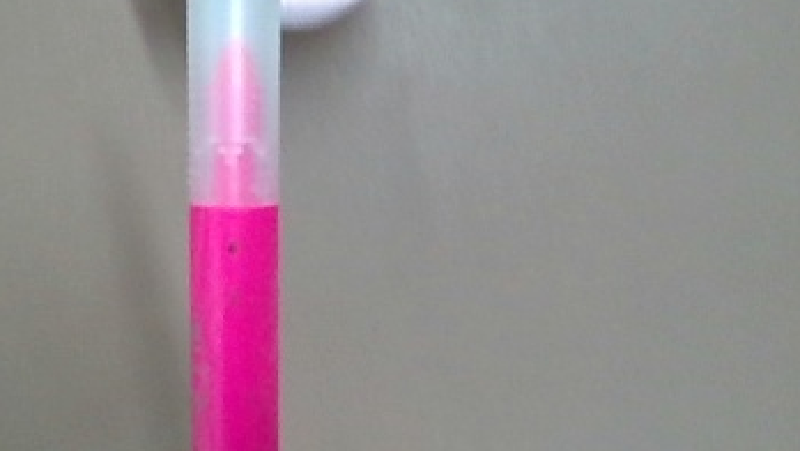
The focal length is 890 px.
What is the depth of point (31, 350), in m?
0.372
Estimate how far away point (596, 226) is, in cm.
37.8
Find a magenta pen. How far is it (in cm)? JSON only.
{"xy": [233, 19], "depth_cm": 13.8}
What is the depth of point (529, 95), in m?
0.370
